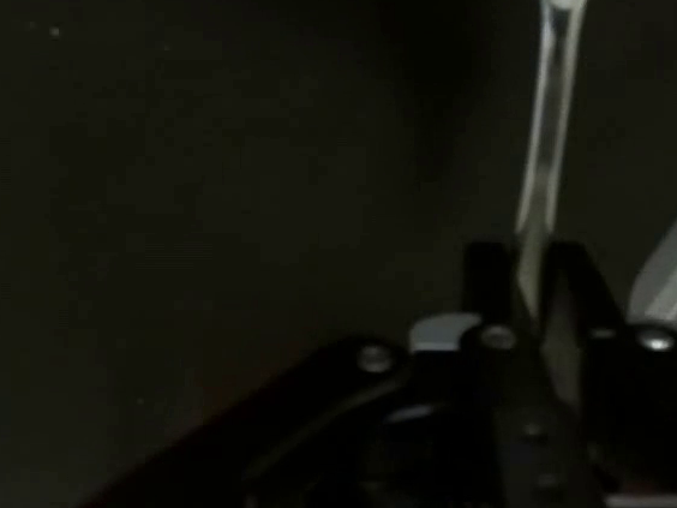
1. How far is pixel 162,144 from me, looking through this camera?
7.4 inches
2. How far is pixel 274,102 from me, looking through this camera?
7.2 inches
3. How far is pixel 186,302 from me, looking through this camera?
8.6 inches
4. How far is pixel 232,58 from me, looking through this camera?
6.9 inches
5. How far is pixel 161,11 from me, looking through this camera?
6.6 inches
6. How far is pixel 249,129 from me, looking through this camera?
7.3 inches
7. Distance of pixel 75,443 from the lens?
9.8 inches
